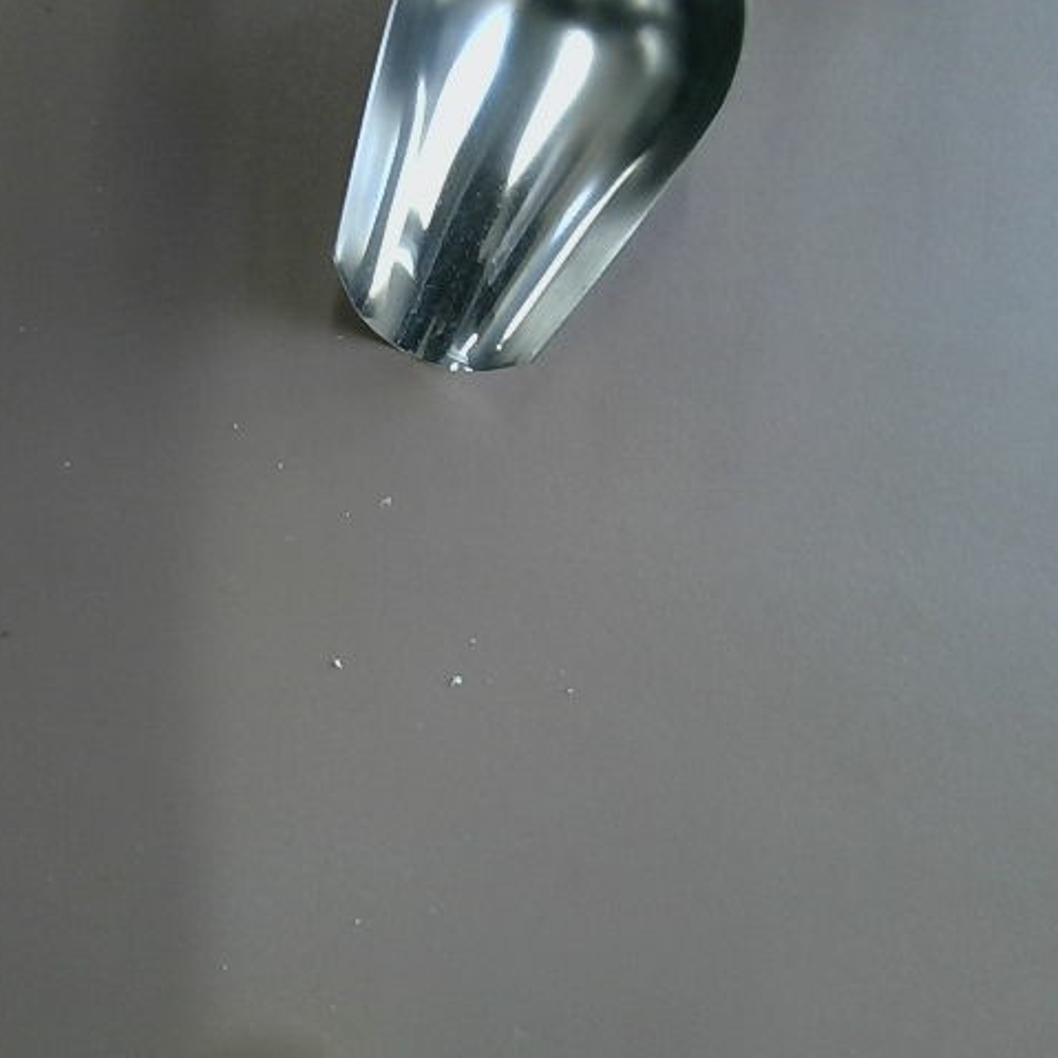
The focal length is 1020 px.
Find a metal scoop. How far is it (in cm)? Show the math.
Location: (529, 129)
Edge pixels: (360, 131), (656, 196)
Size in pixels = √((656 − 360)² + (196 − 131)²) = 303 px
True size ≈ 8.9 cm
Depth = focal length × true size / size in pixels = 1020 × 8.9 / 303 = 30.0 cm
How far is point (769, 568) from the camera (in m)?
0.343
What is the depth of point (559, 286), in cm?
31.1
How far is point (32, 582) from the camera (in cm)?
32.9
